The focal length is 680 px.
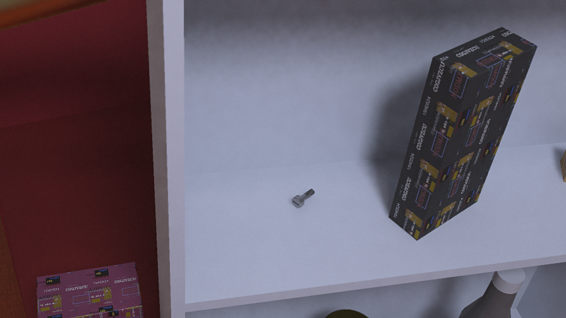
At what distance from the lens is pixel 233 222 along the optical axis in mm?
616

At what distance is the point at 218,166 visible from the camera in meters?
0.661

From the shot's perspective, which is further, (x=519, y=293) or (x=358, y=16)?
(x=519, y=293)

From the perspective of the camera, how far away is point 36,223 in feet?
3.364

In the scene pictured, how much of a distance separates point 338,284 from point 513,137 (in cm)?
28.6

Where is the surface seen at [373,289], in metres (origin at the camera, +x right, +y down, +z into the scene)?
(0.114, 0.166, 0.859)

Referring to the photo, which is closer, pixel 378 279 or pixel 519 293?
pixel 378 279

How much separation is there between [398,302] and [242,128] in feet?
1.266

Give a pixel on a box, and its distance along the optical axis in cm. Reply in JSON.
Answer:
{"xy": [459, 129], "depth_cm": 54.1}

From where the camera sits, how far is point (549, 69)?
2.217ft

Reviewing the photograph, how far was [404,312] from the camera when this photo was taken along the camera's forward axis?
0.910 metres

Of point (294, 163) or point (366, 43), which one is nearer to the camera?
point (366, 43)

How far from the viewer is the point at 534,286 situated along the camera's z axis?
3.023 ft

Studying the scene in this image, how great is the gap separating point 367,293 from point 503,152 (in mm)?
256

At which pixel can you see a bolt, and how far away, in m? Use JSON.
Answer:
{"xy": [301, 199], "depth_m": 0.632}

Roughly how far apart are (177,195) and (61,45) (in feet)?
2.519

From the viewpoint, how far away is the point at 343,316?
2.570 ft

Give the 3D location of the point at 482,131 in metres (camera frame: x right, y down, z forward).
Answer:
(0.169, -0.023, 0.575)

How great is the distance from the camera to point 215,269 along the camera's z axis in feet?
1.879
